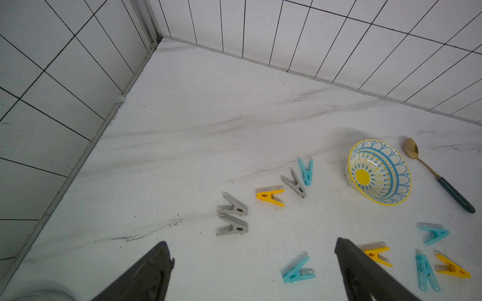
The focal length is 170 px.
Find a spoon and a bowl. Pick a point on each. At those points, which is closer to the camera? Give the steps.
Spoon: pixel (410, 148), depth ≈ 39.7 cm
Bowl: pixel (377, 173), depth ≈ 35.8 cm
Comparison: 35.8 < 39.7
Answer: bowl
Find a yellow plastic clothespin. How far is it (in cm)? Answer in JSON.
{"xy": [265, 196], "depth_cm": 32.6}
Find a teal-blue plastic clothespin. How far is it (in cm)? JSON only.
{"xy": [293, 276], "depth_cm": 28.3}
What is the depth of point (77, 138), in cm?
35.1
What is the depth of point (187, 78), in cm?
41.8
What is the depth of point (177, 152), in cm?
34.6
